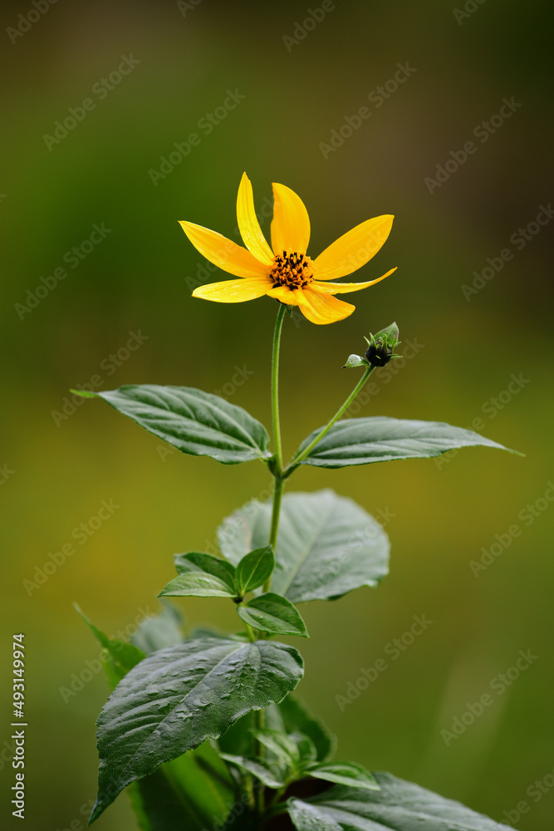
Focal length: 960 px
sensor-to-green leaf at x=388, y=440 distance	28.4 cm.
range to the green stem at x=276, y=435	29.2 cm.
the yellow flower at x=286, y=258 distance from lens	29.2 cm.
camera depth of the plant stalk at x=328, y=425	28.7 cm.
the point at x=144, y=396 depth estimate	28.7 cm.
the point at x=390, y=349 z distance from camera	28.1 cm.
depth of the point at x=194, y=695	25.6 cm.
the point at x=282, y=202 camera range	29.1 cm.
